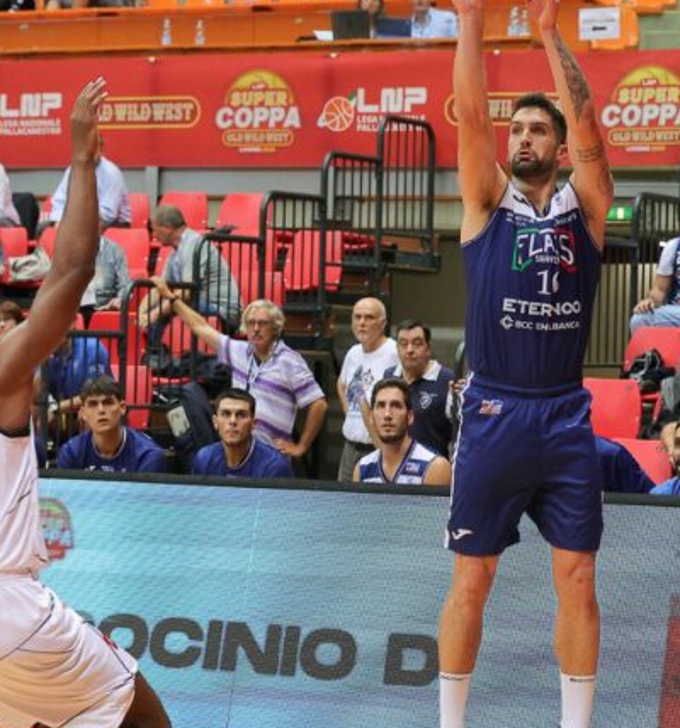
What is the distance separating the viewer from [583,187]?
263 inches

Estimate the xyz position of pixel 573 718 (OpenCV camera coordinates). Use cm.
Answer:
(83, 125, 659)

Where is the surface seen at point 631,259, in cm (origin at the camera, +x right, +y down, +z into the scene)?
(213, -77, 1365)

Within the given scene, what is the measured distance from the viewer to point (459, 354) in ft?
40.5

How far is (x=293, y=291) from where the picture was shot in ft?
47.8

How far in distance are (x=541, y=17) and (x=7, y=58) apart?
11.8 meters

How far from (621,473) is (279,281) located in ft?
18.3

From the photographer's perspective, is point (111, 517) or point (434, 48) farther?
point (434, 48)

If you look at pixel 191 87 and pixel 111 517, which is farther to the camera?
pixel 191 87

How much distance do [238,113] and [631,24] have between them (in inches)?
144

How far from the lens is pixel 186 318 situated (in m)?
12.9

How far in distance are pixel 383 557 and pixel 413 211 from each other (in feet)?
21.3

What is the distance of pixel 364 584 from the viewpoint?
9.00 metres

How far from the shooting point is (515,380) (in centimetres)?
658

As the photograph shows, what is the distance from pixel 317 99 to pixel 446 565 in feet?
25.1

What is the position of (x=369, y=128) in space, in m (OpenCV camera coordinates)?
(0.25, -1.95, 15.54)

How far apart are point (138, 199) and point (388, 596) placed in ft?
26.8

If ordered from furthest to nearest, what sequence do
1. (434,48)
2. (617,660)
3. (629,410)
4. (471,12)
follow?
(434,48) → (629,410) → (617,660) → (471,12)

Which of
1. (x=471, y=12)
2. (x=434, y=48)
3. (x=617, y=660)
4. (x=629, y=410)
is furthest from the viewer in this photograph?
(x=434, y=48)

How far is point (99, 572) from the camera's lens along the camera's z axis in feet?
32.0

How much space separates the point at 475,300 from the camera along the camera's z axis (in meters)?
6.63

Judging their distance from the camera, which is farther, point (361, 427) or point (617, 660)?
point (361, 427)

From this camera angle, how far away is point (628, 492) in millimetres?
9098
